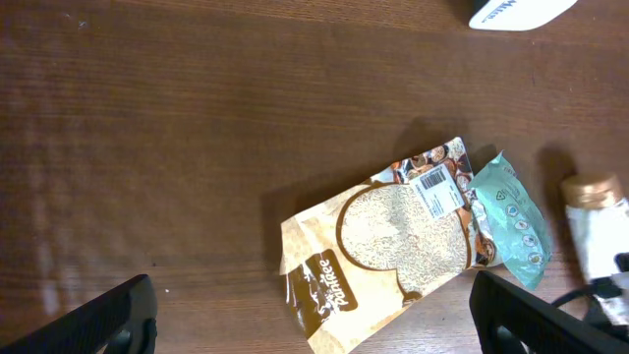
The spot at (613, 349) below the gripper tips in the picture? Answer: yes
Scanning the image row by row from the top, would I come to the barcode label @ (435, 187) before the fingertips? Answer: yes
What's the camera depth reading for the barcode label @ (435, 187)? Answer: 0.332 metres
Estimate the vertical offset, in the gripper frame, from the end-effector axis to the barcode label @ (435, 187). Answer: 0.083 metres down
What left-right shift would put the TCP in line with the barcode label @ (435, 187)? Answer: 0.126 metres right
